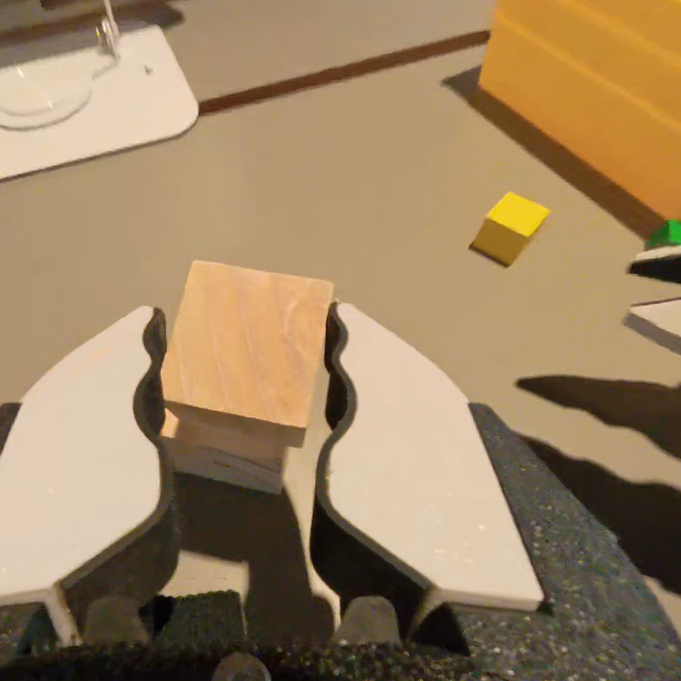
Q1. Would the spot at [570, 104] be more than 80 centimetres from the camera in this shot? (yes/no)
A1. no

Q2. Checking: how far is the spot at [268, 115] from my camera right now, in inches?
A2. 14.5 inches

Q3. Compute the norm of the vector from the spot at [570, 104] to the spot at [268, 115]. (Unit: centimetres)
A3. 19.9 centimetres

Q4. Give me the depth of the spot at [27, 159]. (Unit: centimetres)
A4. 31.1 centimetres

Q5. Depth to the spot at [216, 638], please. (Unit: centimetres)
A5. 18.8 centimetres

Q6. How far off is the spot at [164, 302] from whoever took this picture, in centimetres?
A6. 26.8 centimetres

